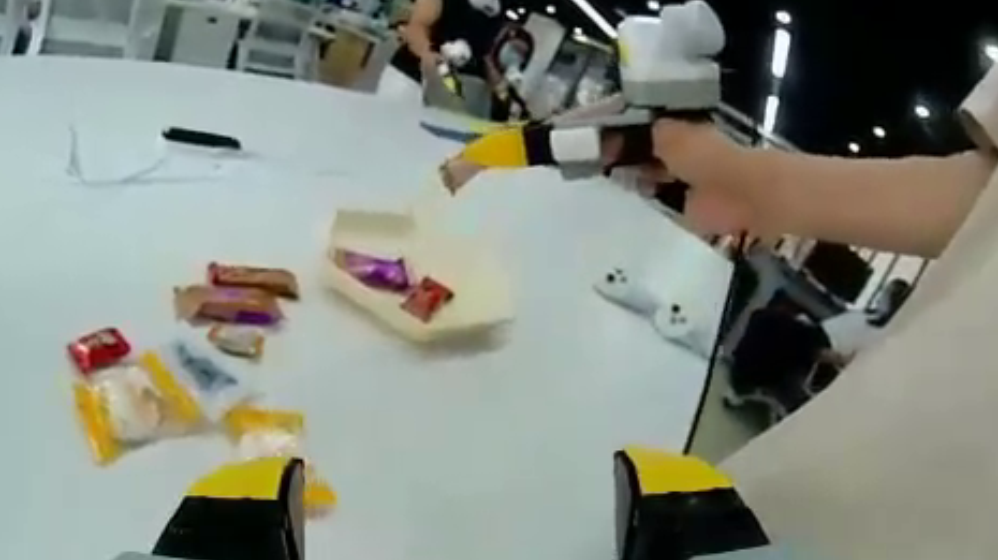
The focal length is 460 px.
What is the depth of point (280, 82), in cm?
105.7
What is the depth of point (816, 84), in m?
3.518
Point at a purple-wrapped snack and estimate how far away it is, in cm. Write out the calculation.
Position in the image: (385, 275)
Endpoints: (338, 265), (410, 277)
Size in the image = sqrt((410 - 338)**2 + (277 - 265)**2) = 73 px
True size ~ 7.3 cm
Distance from the camera = focal length * true size / size in the image = 460 * 7.3 / 73 = 46.0 cm
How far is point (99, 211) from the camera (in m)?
0.345
